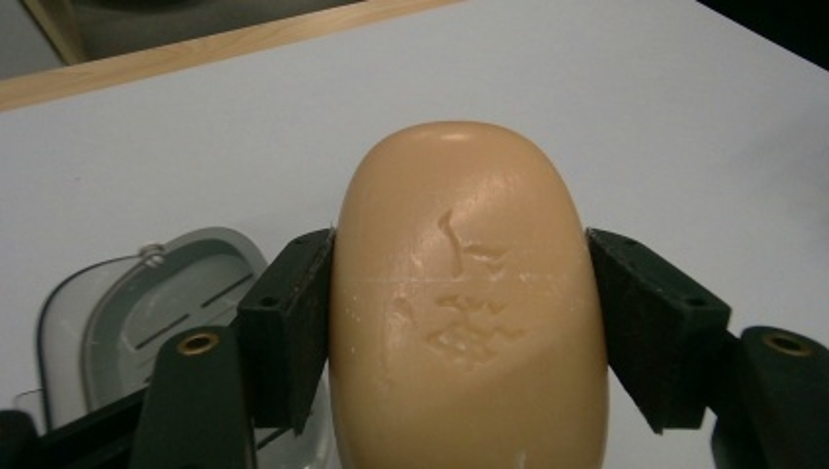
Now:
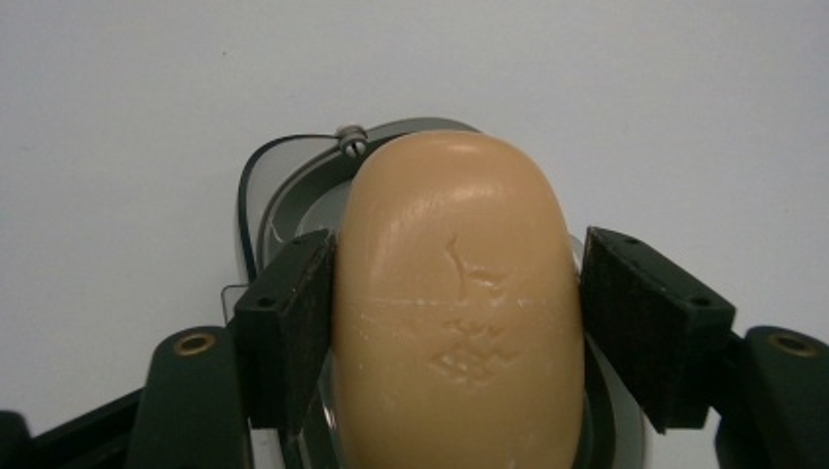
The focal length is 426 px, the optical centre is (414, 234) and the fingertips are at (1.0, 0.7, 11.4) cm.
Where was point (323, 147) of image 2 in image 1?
[128, 265]
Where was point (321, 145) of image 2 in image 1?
[128, 263]
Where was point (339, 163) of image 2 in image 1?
[143, 274]
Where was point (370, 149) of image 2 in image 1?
[171, 257]
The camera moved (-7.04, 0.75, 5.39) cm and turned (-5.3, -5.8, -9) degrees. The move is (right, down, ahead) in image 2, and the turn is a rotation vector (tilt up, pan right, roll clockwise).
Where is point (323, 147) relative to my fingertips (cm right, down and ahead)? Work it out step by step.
Same point in image 1: (128, 265)
Lens distortion: small
Corrected for the turn = (128, 265) rotated by (5.3, 5.8, 9) degrees = (188, 186)
Disparity in x = 188 − 323 = -135 px
Pixels from centre = 188 − 414 = -226 px
Depth = (focal length × move right − pixels from centre × move ahead) ÷ disparity = (426 × (-7.04) − (-226) × 5.39) ÷ (-135) = (-2999.04 − (-1218.14)) ÷ (-135) = -1780.9 ÷ (-135) = 13.2 cm
Right of the camera = (x − centre x) × depth ÷ focal length = (323 − 414) × 13.2 ÷ 426 = -2.8 cm
Down from the camera = (y − centre y) × depth ÷ focal length = (147 − 234) × 13.2 ÷ 426 = -2.7 cm
From the fingertips = (right, down, depth) − fingertips = (-2.8, -2.7, 13.2) − (1.0, 0.7, 11.4) = (-3.8, -3.4, 1.8) cm
Between the fingers? no
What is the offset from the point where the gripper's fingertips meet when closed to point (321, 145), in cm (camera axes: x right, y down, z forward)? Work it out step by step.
Same point in image 1: (128, 263)
Lens distortion: small
Corrected for the turn = (128, 263) rotated by (5.3, 5.8, 9) degrees = (188, 184)
Disparity in x = 188 − 321 = -133 px
Pixels from centre = 188 − 414 = -226 px
Depth = (focal length × move right − pixels from centre × move ahead) ÷ disparity = (426 × (-7.04) − (-226) × 5.39) ÷ (-133) = (-2999.04 − (-1218.14)) ÷ (-133) = -1780.9 ÷ (-133) = 13.4 cm
Right of the camera = (x − centre x) × depth ÷ focal length = (321 − 414) × 13.4 ÷ 426 = -2.9 cm
Down from the camera = (y − centre y) × depth ÷ focal length = (145 − 234) × 13.4 ÷ 426 = -2.8 cm
From the fingertips = (right, down, depth) − fingertips = (-2.9, -2.8, 13.4) − (1.0, 0.7, 11.4) = (-3.9, -3.5, 2.0) cm
Between the fingers? no
